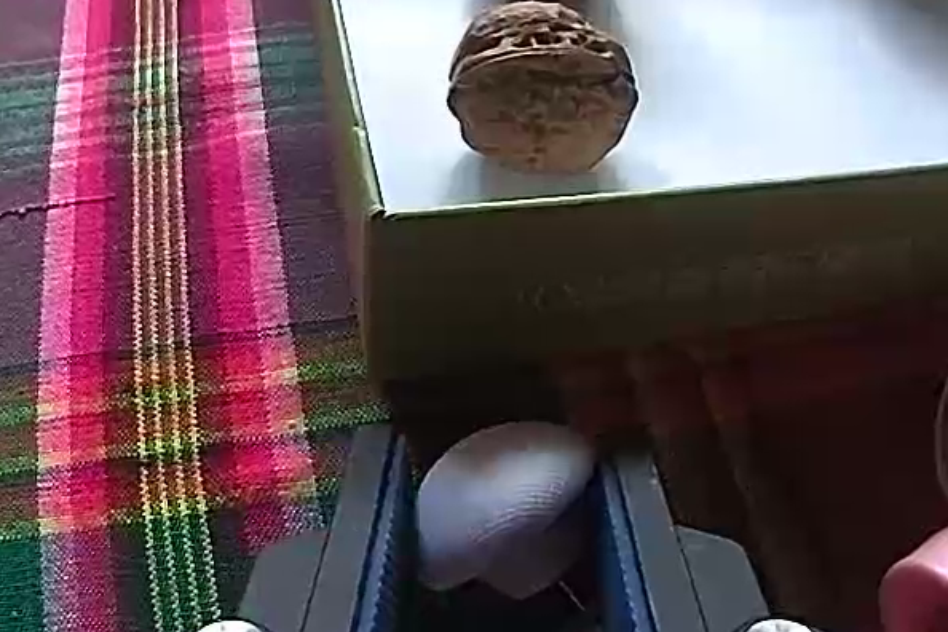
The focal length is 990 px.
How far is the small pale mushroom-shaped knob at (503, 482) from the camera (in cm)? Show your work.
Real size ~ 1.9 cm
Endpoints: (493, 587), (510, 423)
Apparent size = sqrt((510 - 493)**2 + (587 - 423)**2) = 165 px
Depth = focal length * real size / apparent size = 990 * 1.9 / 165 = 11.4 cm
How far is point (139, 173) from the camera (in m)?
0.16
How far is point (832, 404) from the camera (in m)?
0.14
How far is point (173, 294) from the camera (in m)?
0.14
